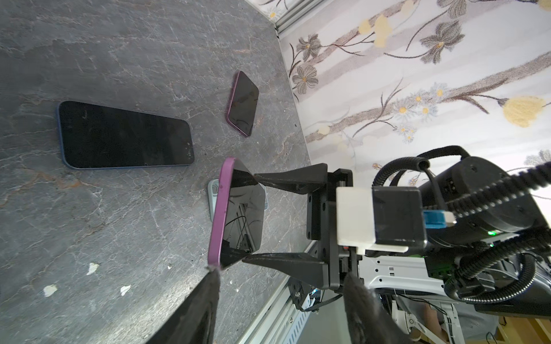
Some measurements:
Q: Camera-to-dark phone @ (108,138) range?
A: 22.6 cm.
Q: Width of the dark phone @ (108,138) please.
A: 6.9 cm.
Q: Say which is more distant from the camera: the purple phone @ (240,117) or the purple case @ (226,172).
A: The purple phone.
